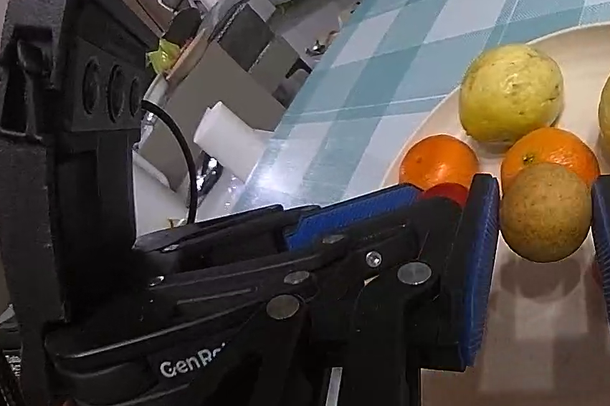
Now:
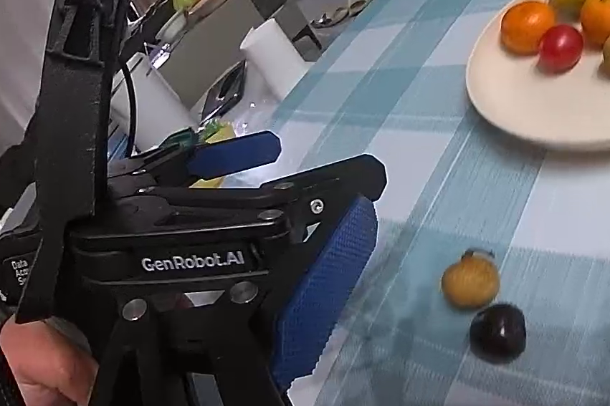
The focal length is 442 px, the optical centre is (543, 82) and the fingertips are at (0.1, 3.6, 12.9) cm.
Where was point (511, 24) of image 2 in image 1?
[411, 178]
